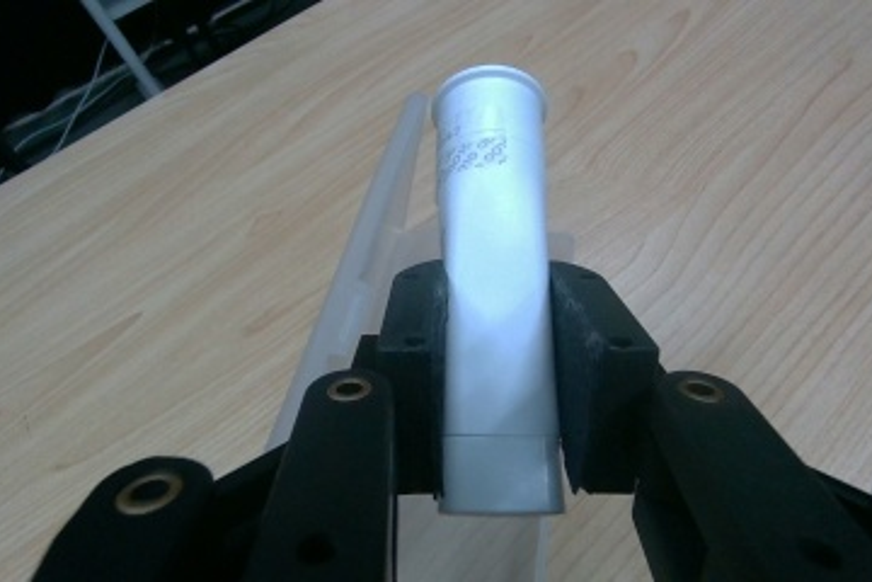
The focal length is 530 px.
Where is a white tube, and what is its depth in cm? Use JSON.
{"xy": [490, 280], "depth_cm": 9.9}
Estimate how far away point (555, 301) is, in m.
0.10
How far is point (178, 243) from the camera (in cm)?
27.7
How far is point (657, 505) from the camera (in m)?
0.07
